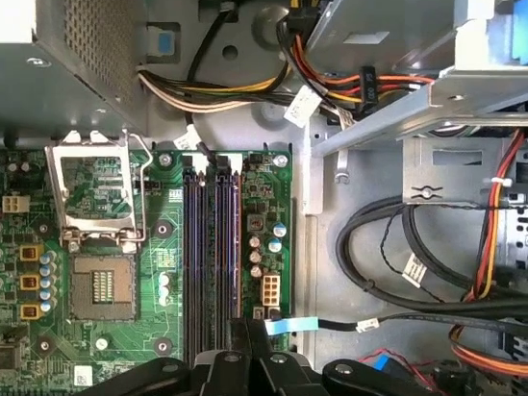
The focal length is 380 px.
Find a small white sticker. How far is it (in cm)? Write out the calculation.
Position in the image: (307, 100)
Opposite edges: (293, 100), (312, 113)
Size in pixels = sqrt((312 - 293)**2 + (113 - 100)**2) = 23 px
Actual size ~ 1.3 cm
Distance from the camera = focal length * actual size / size in pixels = 380 * 1.3 / 23 = 21.5 cm
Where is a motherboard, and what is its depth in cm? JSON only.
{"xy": [37, 305], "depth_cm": 23.3}
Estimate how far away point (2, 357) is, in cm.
23.9
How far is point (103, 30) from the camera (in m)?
0.152
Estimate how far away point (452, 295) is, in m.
0.248
